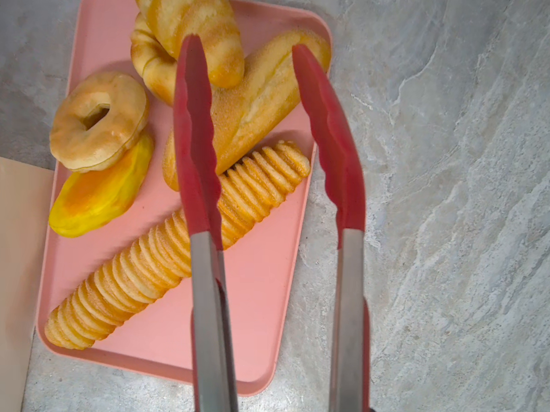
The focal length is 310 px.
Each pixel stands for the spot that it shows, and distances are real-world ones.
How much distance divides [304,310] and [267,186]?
0.432 feet

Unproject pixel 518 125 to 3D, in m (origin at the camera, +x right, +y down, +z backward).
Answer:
(0.253, -0.076, -0.324)

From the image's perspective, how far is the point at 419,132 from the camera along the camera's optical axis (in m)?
0.33

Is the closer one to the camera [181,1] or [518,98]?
[181,1]

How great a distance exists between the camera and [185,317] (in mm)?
333

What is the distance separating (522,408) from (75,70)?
58.7cm

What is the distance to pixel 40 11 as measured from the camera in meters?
0.37

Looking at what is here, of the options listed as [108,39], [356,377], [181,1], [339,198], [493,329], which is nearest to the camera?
[356,377]

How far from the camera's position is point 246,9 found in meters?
0.35

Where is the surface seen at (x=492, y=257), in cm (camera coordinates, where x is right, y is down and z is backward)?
(23.1, 5.2, -31.5)

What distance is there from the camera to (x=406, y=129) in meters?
0.33

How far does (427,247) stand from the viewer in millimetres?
321

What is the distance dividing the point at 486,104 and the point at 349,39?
0.512ft

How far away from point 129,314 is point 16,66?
0.29 m

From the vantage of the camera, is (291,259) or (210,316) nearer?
(210,316)

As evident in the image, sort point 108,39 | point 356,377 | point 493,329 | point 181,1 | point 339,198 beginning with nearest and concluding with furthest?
point 356,377 < point 339,198 < point 181,1 < point 493,329 < point 108,39

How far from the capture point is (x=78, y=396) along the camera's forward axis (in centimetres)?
33.9

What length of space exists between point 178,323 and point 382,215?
9.76 inches

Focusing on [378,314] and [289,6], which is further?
[289,6]

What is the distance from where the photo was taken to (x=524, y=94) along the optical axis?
1.070 ft

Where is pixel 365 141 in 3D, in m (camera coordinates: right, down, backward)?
(0.097, -0.061, -0.335)

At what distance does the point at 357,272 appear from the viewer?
8.9 centimetres

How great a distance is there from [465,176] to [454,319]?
0.467 ft
